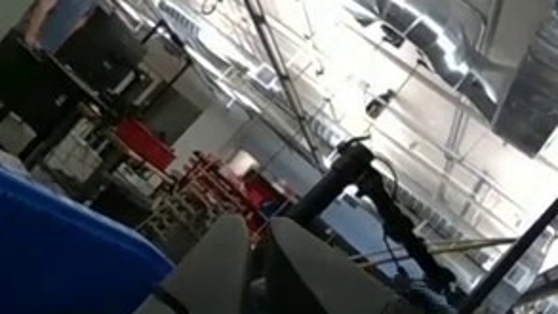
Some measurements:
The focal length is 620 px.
Query: How much more remote from the camera is the surface at (x=58, y=265) than the surface at (x=349, y=274)? Roughly is fine.
Result: About 365 mm
Query: Quick one: depth of the surface at (x=164, y=301)? Roughly is fine.
Result: About 71 mm
Query: If you measured from the camera, would the surface at (x=90, y=309) or the surface at (x=322, y=305) be closer?
Result: The surface at (x=322, y=305)
Query: What's the spatial distance between the surface at (x=349, y=274) and the surface at (x=296, y=246)? Roughly is fine.
Result: About 11 mm
Query: Checking: how far is the surface at (x=216, y=242) from my camera right now? Roughly is fine.
Result: About 91 mm
Query: How much distance separates the camera from the surface at (x=296, y=246)? Roughly is fine.
Result: About 92 mm
Query: What is the direct line distance between the surface at (x=90, y=309) and the surface at (x=58, y=265)? Roughly is fine.
Result: About 80 mm
